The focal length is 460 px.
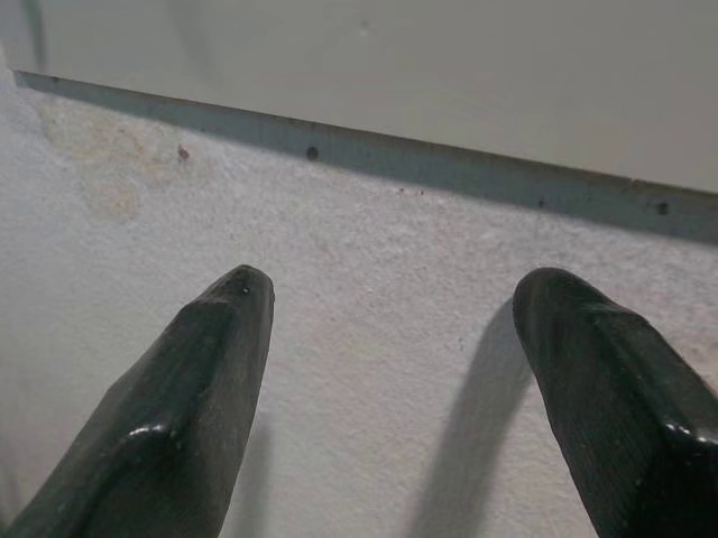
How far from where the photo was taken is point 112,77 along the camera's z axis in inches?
6.35

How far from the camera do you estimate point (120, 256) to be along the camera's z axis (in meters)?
0.211

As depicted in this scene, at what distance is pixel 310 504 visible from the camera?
0.205 m

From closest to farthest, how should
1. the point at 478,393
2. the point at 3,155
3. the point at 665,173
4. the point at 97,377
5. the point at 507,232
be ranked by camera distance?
the point at 665,173, the point at 507,232, the point at 478,393, the point at 3,155, the point at 97,377

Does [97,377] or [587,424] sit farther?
[97,377]

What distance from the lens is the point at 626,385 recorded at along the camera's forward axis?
0.064 m

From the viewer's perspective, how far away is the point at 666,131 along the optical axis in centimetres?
8.0

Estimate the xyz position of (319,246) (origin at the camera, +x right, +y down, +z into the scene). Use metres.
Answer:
(-0.012, -0.006, 0.141)

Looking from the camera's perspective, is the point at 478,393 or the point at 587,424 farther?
the point at 478,393

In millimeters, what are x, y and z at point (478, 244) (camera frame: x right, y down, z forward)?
(29, -5, 112)

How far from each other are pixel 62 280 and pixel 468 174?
0.249 meters

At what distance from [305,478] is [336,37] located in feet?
0.570

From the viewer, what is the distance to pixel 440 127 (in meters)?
0.102

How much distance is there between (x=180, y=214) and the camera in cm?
17.4

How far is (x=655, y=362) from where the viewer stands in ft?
0.209

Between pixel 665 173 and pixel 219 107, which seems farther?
pixel 219 107

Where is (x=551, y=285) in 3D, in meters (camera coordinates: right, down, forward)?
(0.038, 0.004, 0.090)

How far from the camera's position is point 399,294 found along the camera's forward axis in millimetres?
130

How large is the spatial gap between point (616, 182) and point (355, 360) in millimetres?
94

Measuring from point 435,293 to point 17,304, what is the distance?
1.062ft

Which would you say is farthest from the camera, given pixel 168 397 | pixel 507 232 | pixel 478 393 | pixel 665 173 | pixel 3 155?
pixel 3 155
